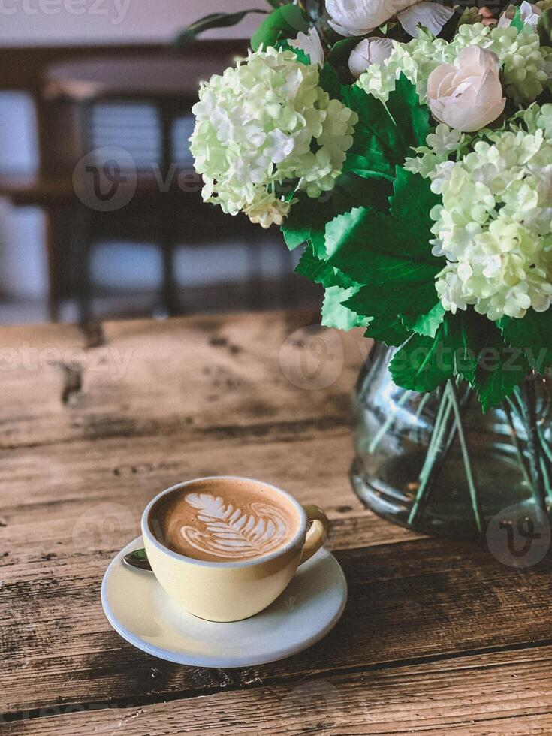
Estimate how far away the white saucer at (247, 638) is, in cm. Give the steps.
Edge pixels: (101, 598), (343, 612)
Real size ~ 18.2 cm
Apparent size = sqrt((343 - 101)**2 + (612 - 598)**2) = 242 px
Focal length ~ 750 px
Distance from the camera = focal length * real size / apparent size = 750 * 18.2 / 242 = 56.4 cm
